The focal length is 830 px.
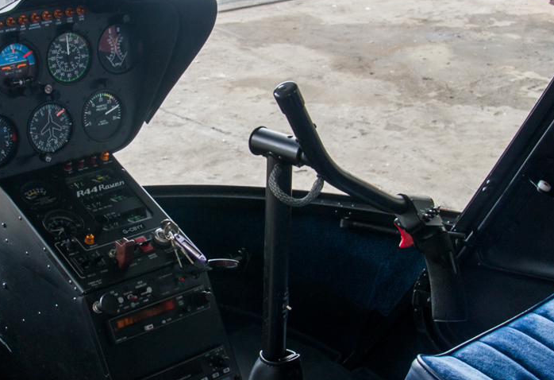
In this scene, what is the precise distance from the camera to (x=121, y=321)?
68.2 inches

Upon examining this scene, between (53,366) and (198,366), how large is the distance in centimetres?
33

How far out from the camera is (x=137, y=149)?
4.49 meters

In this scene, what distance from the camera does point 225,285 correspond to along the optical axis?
246 centimetres

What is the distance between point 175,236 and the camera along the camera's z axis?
1.89 metres

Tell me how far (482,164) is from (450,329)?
90.0 inches

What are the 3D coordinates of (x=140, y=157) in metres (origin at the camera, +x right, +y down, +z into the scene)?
(-0.73, -0.17, 4.36)

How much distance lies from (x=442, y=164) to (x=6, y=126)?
2818 mm

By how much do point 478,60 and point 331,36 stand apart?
1.11 metres

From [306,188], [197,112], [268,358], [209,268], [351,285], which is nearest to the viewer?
[268,358]

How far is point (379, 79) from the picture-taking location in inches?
211

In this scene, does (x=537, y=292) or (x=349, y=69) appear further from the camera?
(x=349, y=69)

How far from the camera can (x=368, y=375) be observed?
2.27m

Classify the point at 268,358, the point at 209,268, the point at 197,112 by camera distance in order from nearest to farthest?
the point at 268,358
the point at 209,268
the point at 197,112

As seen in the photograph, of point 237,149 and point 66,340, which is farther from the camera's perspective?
point 237,149

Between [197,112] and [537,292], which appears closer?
[537,292]

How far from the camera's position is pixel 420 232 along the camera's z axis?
1.42 m

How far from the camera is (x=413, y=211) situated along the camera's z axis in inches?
55.1

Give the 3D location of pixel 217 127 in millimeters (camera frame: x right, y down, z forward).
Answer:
(-337, -353, 4684)

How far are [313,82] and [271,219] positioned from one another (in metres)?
3.87

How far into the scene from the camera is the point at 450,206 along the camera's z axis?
12.8 ft

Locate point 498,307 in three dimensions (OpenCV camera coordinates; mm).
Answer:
(531, 284, 2100)

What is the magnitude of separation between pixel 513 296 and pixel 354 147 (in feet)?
7.92
